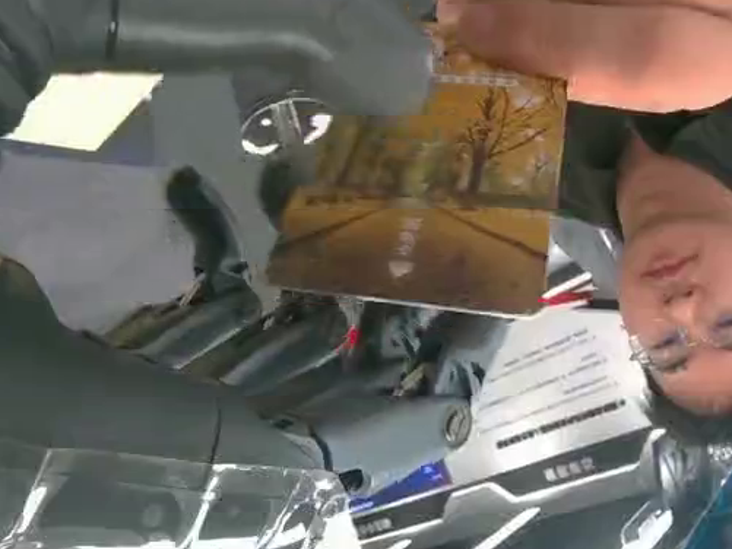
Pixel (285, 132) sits 2.3 m from the camera.
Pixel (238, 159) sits 1.7 m from the camera.
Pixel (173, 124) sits 1.6 m from the camera.
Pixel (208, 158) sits 1.7 m from the camera.
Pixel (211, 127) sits 1.7 m from the camera.
